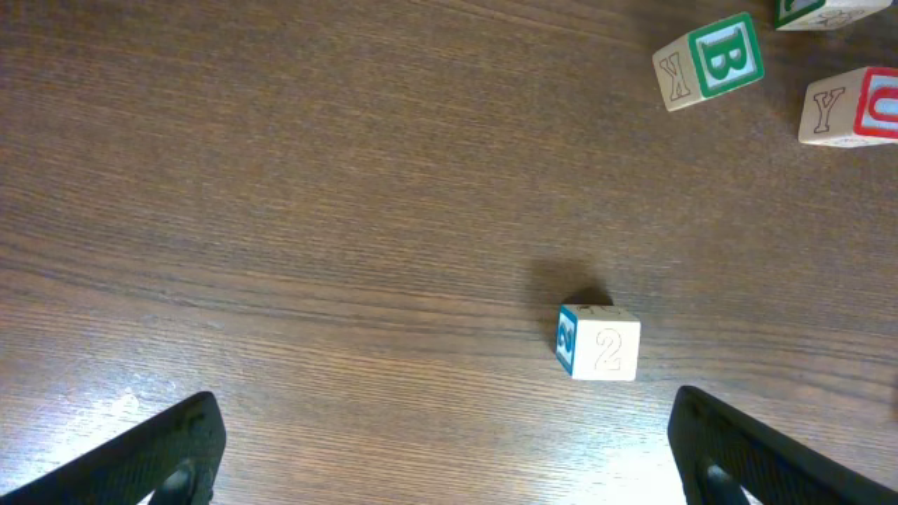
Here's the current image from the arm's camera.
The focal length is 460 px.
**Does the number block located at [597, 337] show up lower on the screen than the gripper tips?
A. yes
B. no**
B

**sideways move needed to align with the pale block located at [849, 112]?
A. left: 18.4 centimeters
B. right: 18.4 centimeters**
B

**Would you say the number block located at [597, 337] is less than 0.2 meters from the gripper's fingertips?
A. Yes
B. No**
A

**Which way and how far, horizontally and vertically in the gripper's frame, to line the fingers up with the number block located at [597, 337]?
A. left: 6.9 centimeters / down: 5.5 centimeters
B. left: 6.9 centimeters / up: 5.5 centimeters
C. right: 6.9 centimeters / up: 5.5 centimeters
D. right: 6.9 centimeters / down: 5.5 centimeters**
D

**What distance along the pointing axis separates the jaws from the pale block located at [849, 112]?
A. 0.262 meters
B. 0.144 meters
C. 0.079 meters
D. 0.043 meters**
B

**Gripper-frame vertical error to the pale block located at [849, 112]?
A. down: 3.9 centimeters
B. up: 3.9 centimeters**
B

